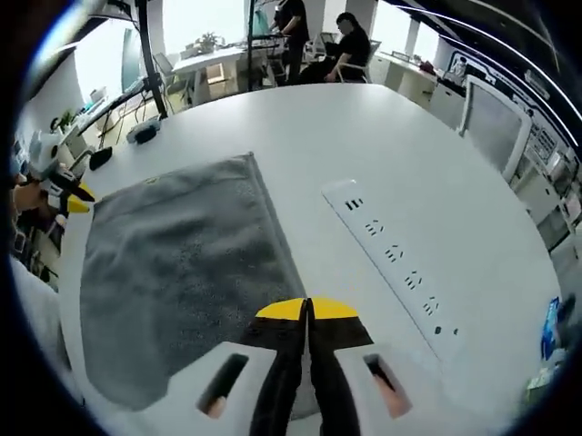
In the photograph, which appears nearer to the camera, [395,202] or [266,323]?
[266,323]

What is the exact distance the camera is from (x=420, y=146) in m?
0.367

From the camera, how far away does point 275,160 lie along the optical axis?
29.5cm

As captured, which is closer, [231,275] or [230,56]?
[231,275]

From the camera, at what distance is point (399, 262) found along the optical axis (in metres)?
0.202

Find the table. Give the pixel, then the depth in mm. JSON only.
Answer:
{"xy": [382, 144], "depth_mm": 347}

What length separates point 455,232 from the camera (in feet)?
0.756

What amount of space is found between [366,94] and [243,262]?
2.100 feet

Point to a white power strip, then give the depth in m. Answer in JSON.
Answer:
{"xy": [393, 256], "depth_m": 0.207}

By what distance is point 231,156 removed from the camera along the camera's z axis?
0.297 metres

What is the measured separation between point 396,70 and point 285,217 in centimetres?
313.8

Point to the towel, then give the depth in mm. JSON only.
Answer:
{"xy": [177, 272], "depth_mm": 171}

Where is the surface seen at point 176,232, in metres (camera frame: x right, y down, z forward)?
(-0.154, 0.025, 0.202)

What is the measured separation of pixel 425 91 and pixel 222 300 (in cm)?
402.7

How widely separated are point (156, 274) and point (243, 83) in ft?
9.197

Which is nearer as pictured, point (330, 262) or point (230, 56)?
point (330, 262)

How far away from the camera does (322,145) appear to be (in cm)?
32.6

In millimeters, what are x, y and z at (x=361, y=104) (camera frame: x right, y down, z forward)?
(176, -316, 476)

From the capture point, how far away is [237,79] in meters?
2.089

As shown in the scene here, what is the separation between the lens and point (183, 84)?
147.5 centimetres
